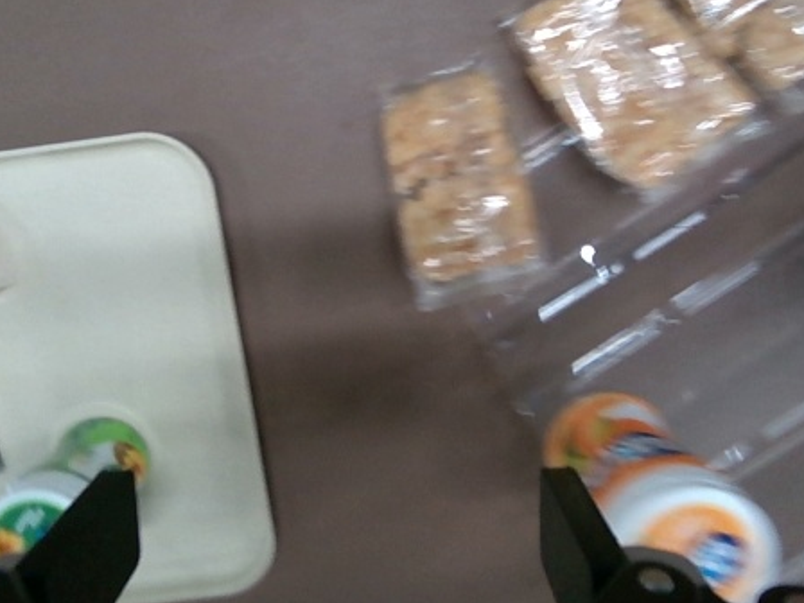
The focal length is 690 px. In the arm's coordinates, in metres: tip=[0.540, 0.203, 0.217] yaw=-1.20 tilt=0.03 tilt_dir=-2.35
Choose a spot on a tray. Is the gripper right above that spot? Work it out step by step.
Tray: at (115, 318)
Spot straight below the gripper: (368, 272)
Offset right in the image ~ -0.140 m
Offset up in the image ~ -0.023 m
Image right, in the arm's axes = (cos(yaw), sin(yaw)) = (cos(-1.20), sin(-1.20)) = (0.362, -0.932)
Image up, in the arm's axes = (-sin(yaw), cos(yaw)) = (0.932, 0.362)
Move = offset right * image right + offset up * image up = -0.140 * (0.362, -0.932) + (-0.023) * (0.932, 0.362) = (-0.072, 0.122) m
Goal = tip + move = (0.540, 0.203) + (-0.072, 0.122) = (0.468, 0.325) m
Length of the move = sqrt((-0.072)**2 + 0.122**2) = 0.142 m
Lined up (within 0.02 m)? 0.142 >= 0.02, so no
